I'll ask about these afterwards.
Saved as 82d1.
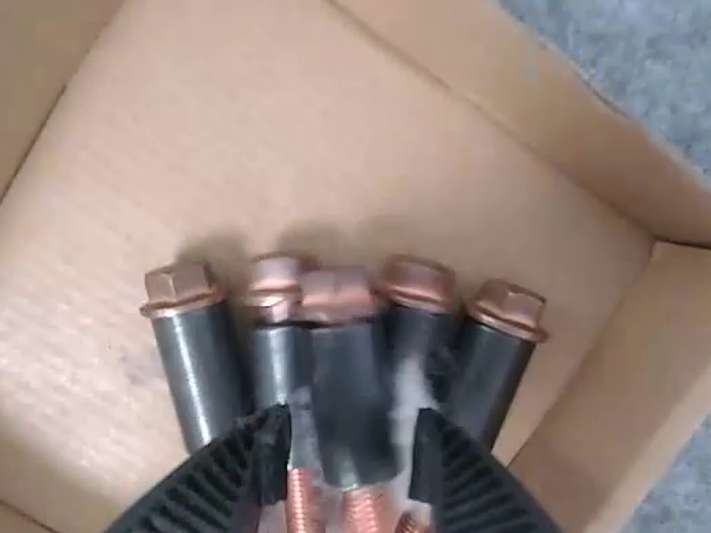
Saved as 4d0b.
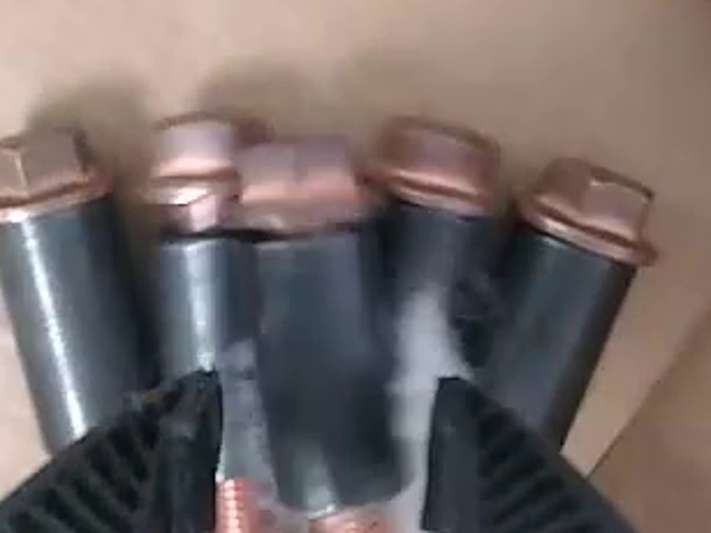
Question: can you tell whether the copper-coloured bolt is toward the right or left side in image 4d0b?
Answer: Right

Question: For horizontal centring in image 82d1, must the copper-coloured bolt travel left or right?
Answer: Left

